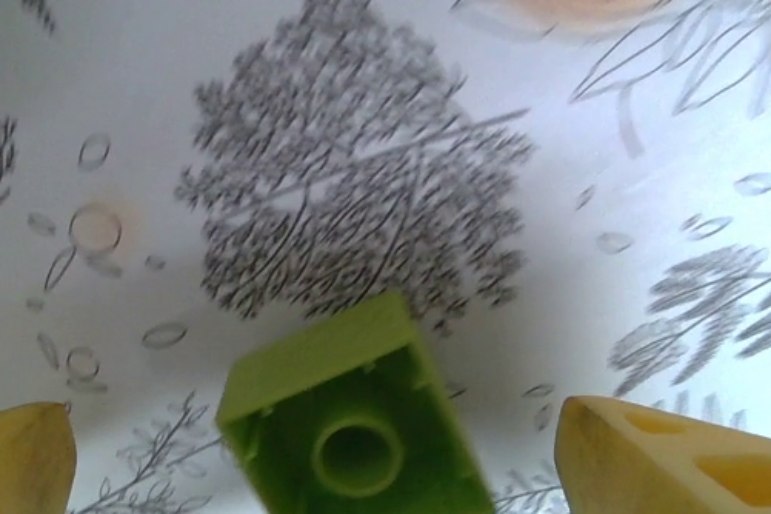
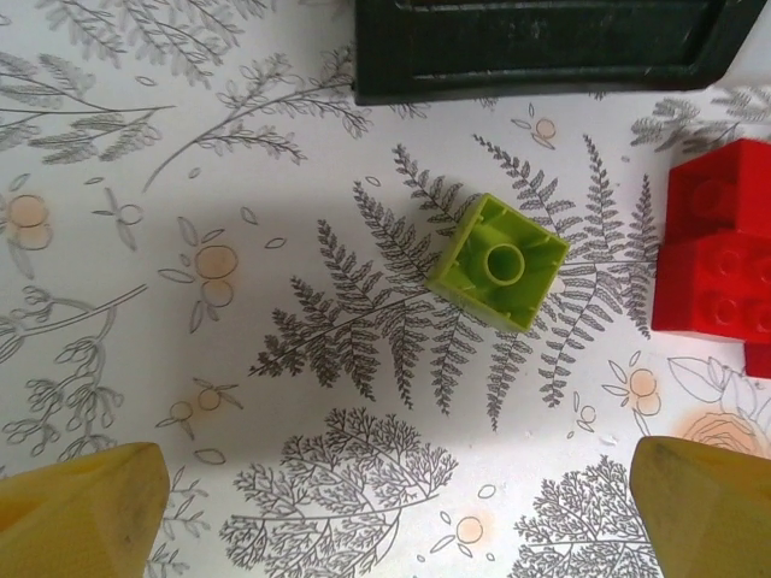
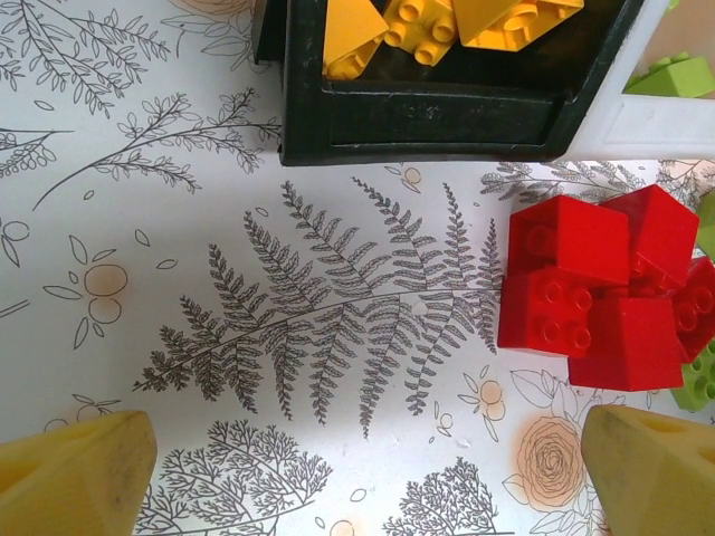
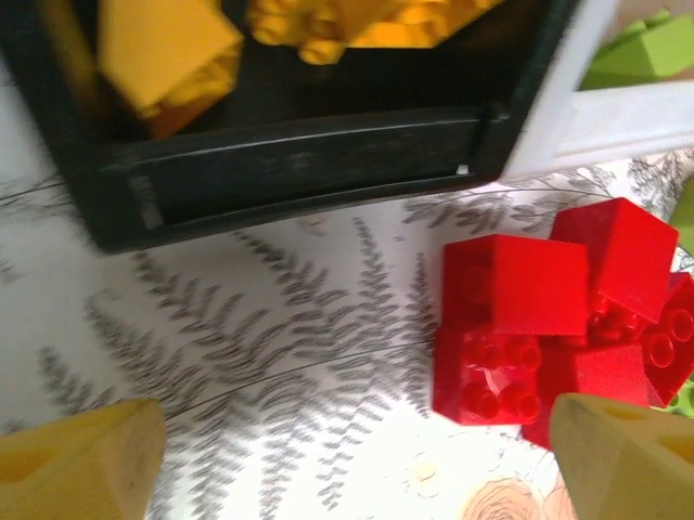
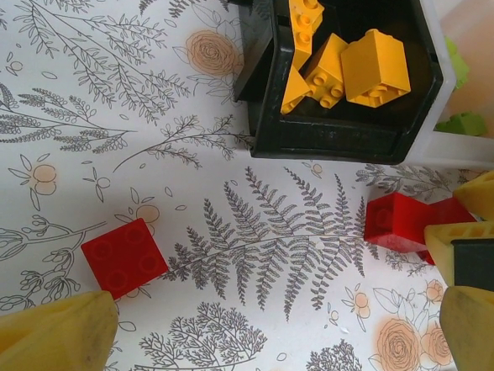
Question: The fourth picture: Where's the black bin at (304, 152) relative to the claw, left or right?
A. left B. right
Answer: A.

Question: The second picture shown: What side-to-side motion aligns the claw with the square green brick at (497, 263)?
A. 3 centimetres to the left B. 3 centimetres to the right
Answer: B.

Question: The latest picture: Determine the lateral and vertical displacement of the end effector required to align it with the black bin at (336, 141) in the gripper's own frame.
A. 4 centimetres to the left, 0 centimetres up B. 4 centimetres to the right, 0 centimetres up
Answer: B.

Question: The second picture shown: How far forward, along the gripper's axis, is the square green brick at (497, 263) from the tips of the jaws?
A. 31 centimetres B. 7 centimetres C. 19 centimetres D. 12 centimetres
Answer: B.

